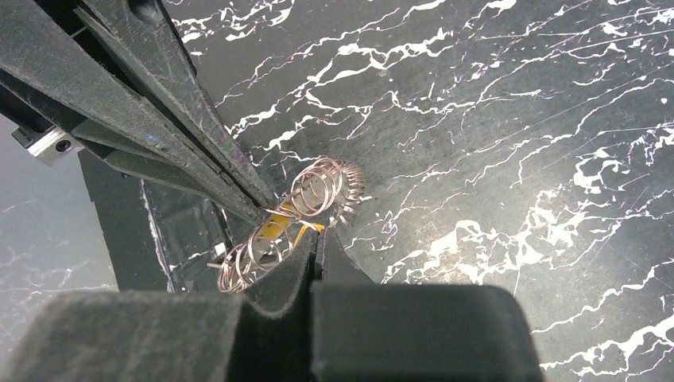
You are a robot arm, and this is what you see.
(1) Quick one: point x=59, y=36 or point x=360, y=175, which is farther out from the camera?
Solution: point x=360, y=175
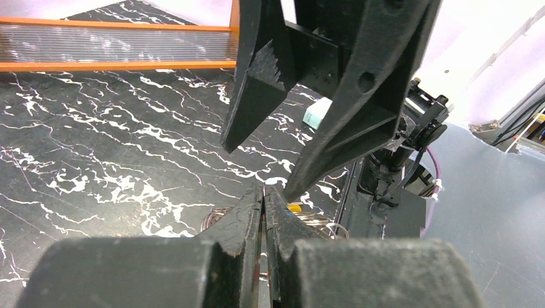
(2) Quick one: point x=363, y=224 or point x=87, y=80, which is farther out from the camera?
Solution: point x=87, y=80
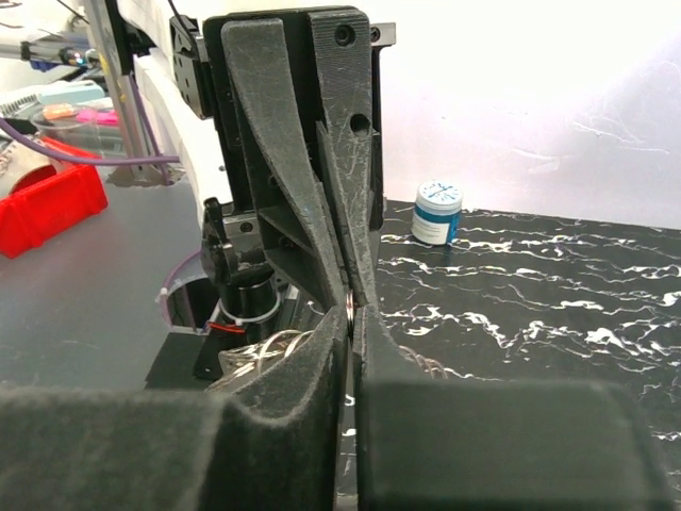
(3) Quick one: point x=233, y=236 or point x=583, y=177, which is farther out from the camera?
Solution: point x=583, y=177
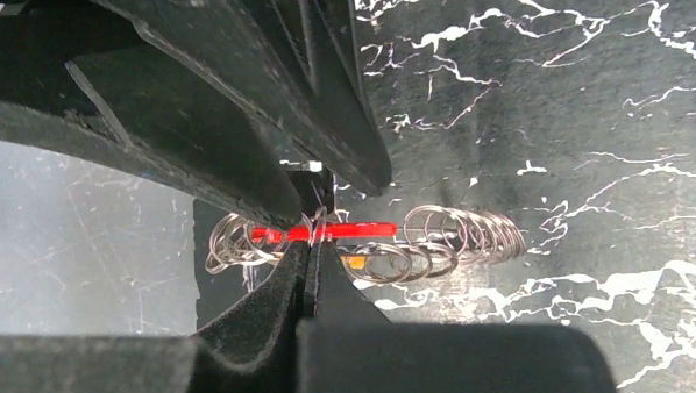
(4) Quick one: point x=108, y=249 or point x=520, y=165, which is farther out from the camera?
Solution: point x=108, y=249
